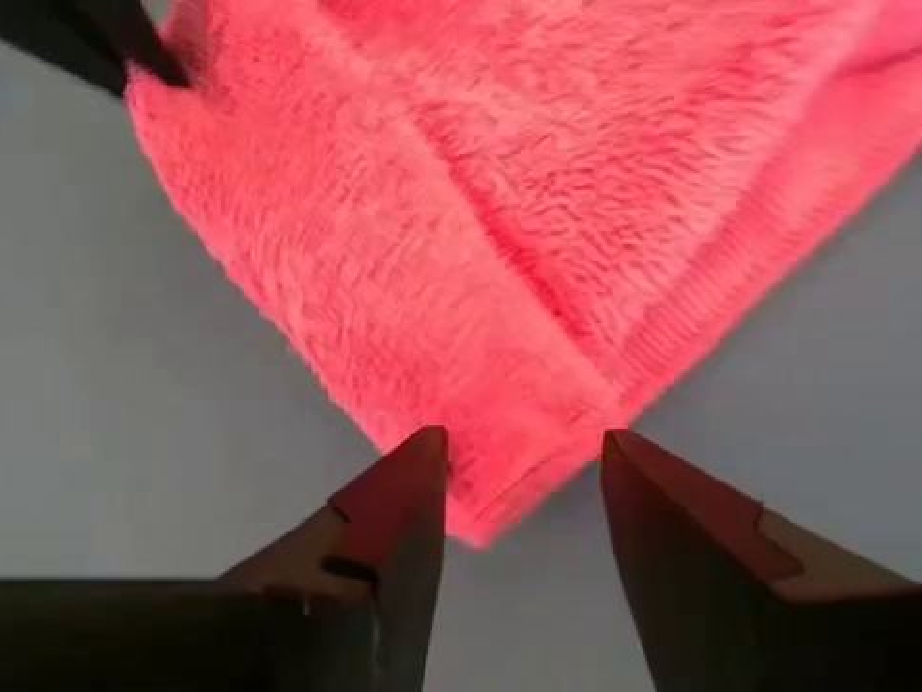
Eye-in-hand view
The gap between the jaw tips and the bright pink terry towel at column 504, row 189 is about 5.8 centimeters.
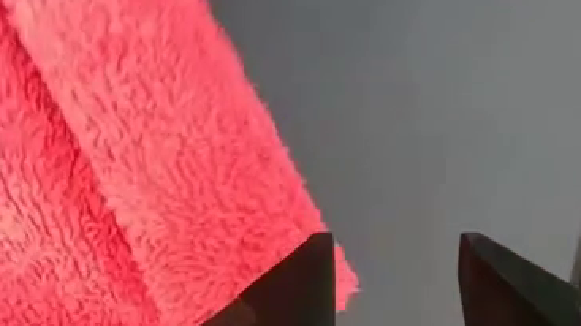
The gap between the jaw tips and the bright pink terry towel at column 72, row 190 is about 8.7 centimeters.
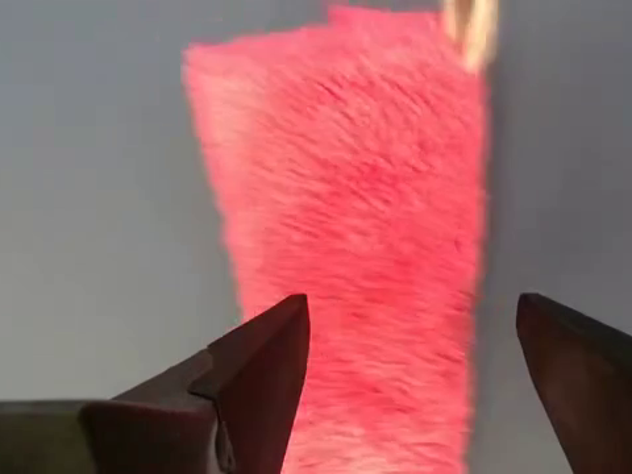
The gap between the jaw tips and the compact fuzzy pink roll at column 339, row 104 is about 6.8 centimeters.
